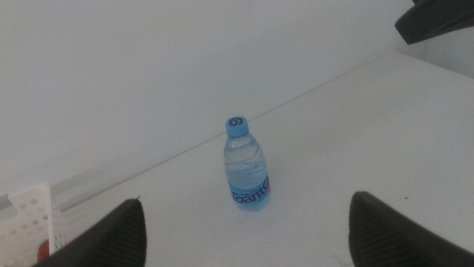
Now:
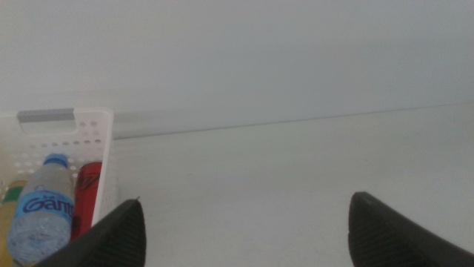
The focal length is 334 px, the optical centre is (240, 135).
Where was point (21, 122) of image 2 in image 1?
out of view
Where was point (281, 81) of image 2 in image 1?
[209, 93]
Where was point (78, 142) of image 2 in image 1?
[26, 226]
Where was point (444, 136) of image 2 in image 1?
[376, 90]
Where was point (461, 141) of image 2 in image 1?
[393, 88]
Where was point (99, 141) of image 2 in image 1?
[46, 216]
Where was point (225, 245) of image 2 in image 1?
out of view
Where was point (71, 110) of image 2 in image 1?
[5, 196]
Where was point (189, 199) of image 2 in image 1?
[159, 238]
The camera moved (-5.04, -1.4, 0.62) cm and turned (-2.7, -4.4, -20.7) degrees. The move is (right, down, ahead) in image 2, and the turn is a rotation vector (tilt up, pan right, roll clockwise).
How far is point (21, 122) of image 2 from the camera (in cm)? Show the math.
Same point in image 1: out of view, so can't triangulate
Depth ≈ 46.1 cm
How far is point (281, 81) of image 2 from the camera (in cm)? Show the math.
Same point in image 1: (209, 93)
Lens distortion: small
Without the rotation = (209, 93) rotated by (2.7, 4.4, 20.7) degrees = (254, 74)
Shift in x = 254 - 281 = -27 px
Pixels from centre = 254 - 240 = 14 px
Depth = (focal length × move right - pixels from centre × move ahead) / shift = (334 × (-5.04) - 14 × 0.62) / (-27) = (-1683.36 - 8.68) / (-27) = -1692.04 / (-27) = 62.7 cm
